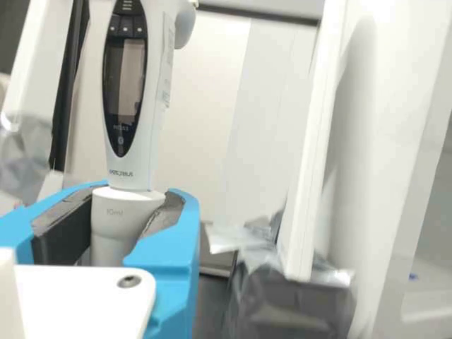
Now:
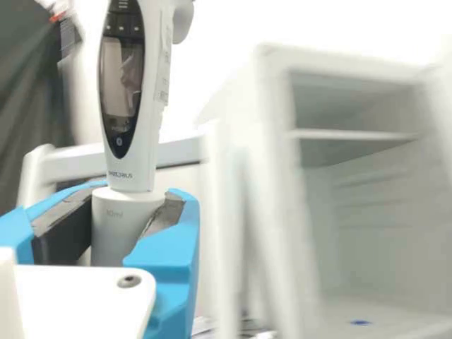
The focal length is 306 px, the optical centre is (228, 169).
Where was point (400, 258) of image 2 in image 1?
out of view
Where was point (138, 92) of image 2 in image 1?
moved
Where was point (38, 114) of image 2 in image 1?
out of view
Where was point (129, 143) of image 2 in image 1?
moved
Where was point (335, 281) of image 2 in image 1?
hidden
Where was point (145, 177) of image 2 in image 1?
moved
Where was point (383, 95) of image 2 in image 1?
out of view
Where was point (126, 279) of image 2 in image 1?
on the gripper
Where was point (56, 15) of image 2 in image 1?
out of view
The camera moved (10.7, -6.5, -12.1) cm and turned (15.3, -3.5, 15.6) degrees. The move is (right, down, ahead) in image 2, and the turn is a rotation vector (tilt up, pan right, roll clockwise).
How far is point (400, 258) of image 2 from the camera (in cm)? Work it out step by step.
In image 1: out of view, so can't triangulate
Estimated depth ~ 54.8 cm
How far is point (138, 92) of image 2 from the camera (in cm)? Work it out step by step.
In image 1: it moved, so can't triangulate
Estimated depth ~ 10.3 cm
